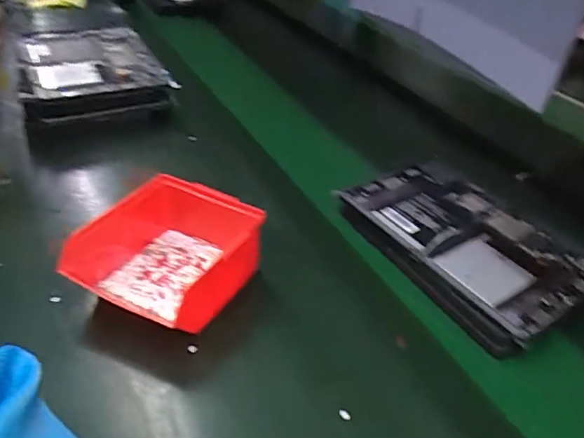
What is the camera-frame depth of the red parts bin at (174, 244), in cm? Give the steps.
Edges: (97, 216), (246, 282)
Real size across the view ≈ 14.8 cm
Size in pixels = sqrt((246 - 97)^2 + (282 - 216)^2) = 163 px
Focal length ≈ 500 px
Depth = focal length * real size / size in pixels = 500 * 14.8 / 163 = 45.4 cm
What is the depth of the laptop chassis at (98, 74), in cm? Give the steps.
Edges: (19, 102), (179, 85)
Real size across the view ≈ 24.8 cm
Size in pixels = sqrt((179 - 19)^2 + (102 - 85)^2) = 161 px
Depth = focal length * real size / size in pixels = 500 * 24.8 / 161 = 77.0 cm
